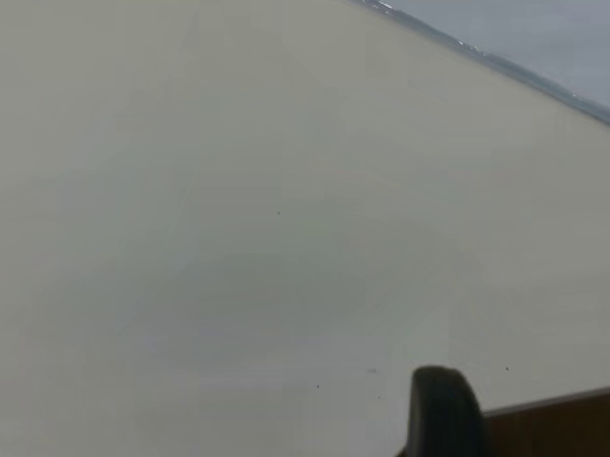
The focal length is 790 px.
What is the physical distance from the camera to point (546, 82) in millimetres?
572

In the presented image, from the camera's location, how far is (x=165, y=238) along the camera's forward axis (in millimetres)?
515

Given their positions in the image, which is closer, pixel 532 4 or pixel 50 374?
pixel 50 374

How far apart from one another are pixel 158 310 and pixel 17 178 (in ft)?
0.46

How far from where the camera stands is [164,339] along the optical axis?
0.48 m

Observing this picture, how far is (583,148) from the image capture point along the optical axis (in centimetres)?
54.9

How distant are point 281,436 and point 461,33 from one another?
1.063ft

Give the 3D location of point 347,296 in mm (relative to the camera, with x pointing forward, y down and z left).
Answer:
(497, 43, -27)

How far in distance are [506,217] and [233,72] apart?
218 mm

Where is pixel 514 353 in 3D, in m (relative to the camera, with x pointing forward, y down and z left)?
(0.481, 0.076, -0.126)

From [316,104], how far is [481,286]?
0.569 feet

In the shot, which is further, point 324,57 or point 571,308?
point 324,57

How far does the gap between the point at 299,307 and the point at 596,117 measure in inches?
9.80

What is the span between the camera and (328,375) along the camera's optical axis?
18.64 inches

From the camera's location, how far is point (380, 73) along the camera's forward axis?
57.7 centimetres

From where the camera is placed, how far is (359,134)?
55.4 cm

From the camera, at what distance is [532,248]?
0.51 meters

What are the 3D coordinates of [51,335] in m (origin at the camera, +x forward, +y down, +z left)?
(0.484, 0.066, 0.155)

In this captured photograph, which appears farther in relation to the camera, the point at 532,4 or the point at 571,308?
the point at 532,4

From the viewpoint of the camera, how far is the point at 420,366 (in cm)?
47.5

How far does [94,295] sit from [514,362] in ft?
0.85
